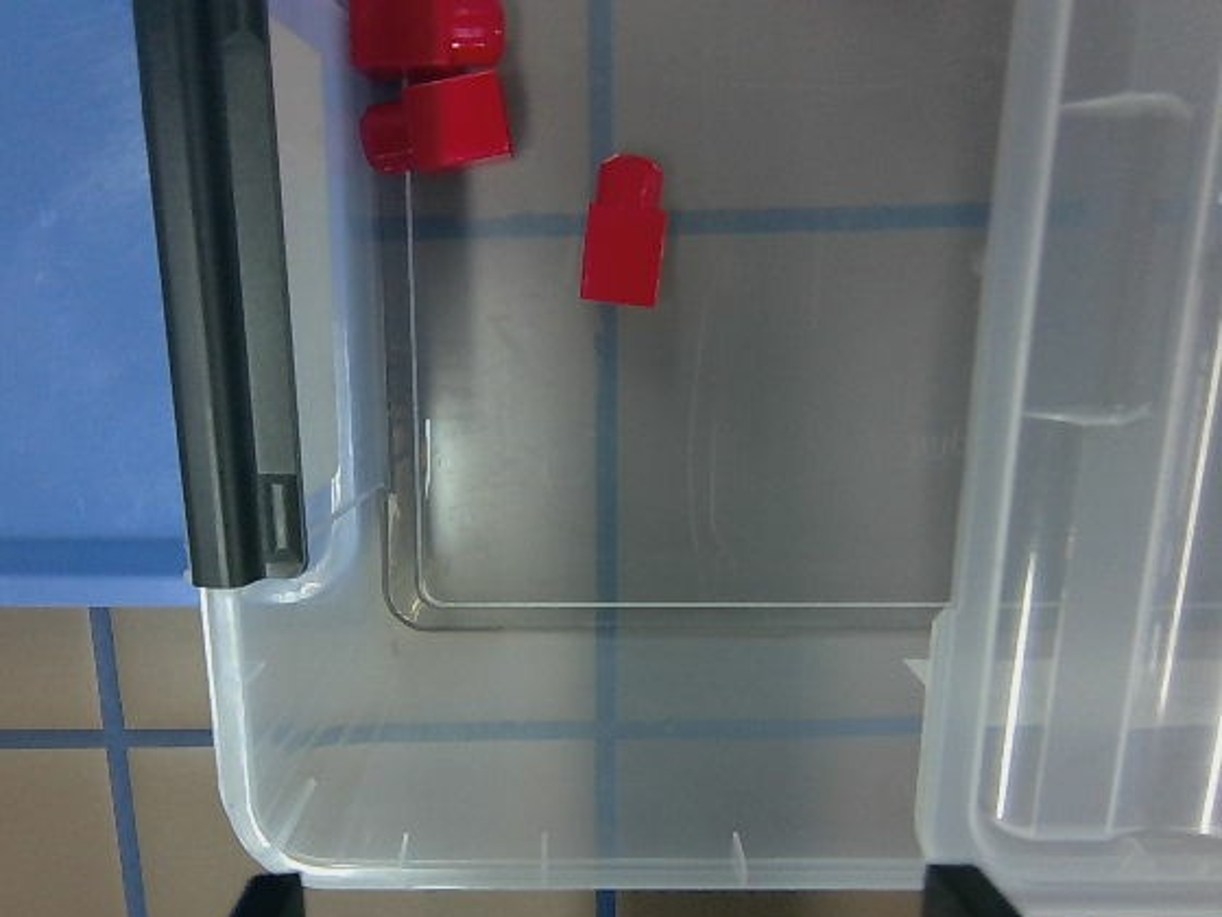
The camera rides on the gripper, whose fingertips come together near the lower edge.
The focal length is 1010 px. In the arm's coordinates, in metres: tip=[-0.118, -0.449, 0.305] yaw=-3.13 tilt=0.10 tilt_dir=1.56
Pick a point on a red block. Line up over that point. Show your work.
Red block: pixel (623, 252)
Where the gripper would land: (562, 514)
Offset right in the picture ≈ 0.023 m
Offset up in the picture ≈ 0.113 m
Picture right, in the arm's axes = (cos(yaw), sin(yaw)) = (cos(-3.13), sin(-3.13)) = (-1.000, -0.012)
Picture up, in the arm's axes = (-sin(yaw), cos(yaw)) = (0.012, -1.000)
Move = offset right * picture right + offset up * picture up = 0.023 * (-1.000, -0.012) + 0.113 * (0.012, -1.000) = (-0.022, -0.113) m
New position = tip + move = (-0.118, -0.449) + (-0.022, -0.113) = (-0.140, -0.562) m
Length of the move = sqrt((-0.022)^2 + (-0.113)^2) = 0.115 m
Already lined up (within 0.02 m)? 0.115 >= 0.02, so no
